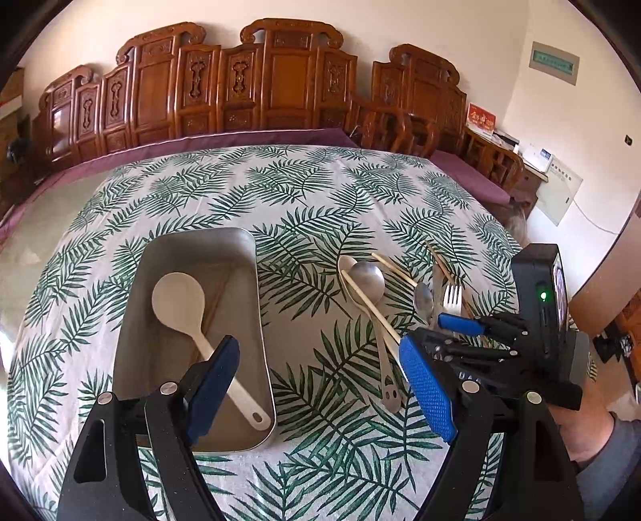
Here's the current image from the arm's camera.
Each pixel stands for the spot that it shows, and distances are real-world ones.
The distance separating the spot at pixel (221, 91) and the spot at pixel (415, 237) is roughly 115.5 cm.
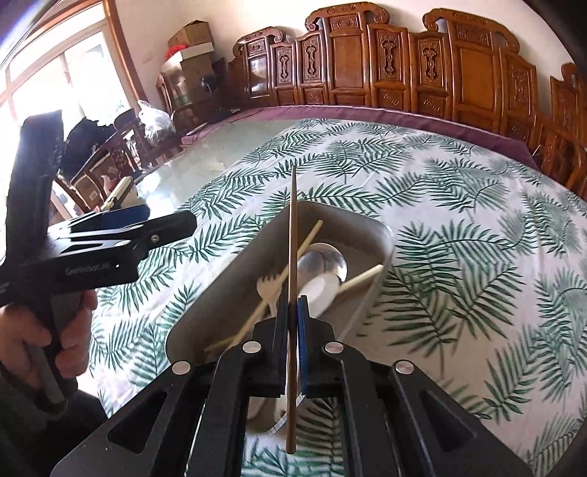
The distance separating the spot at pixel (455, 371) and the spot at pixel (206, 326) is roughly 23.2 cm.
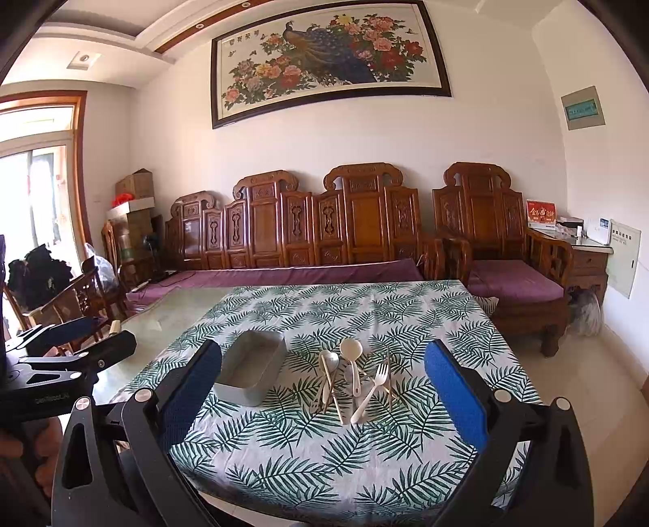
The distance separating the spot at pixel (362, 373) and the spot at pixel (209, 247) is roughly 171.8 cm.
